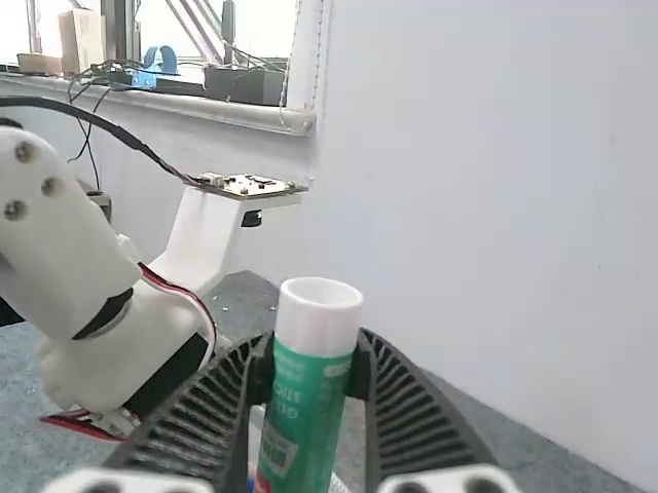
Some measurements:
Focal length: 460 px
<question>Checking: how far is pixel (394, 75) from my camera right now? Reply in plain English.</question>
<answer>It's roughly 533 millimeters from the lens.</answer>
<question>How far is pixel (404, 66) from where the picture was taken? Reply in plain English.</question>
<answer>It's roughly 523 millimeters from the lens.</answer>
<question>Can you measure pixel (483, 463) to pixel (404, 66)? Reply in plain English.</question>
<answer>It's about 508 millimeters.</answer>
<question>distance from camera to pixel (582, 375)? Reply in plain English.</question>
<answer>Roughly 441 millimeters from the viewpoint.</answer>
